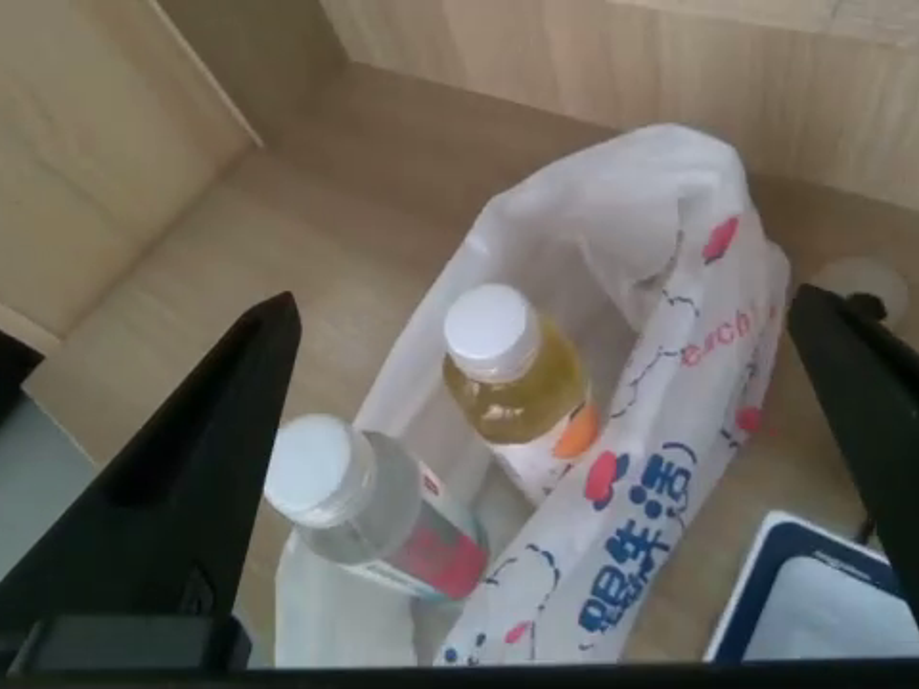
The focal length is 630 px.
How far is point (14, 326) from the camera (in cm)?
60.2
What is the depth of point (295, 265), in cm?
57.4
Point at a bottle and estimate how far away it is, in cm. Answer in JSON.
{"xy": [514, 366], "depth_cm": 26.3}
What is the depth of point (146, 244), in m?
0.651
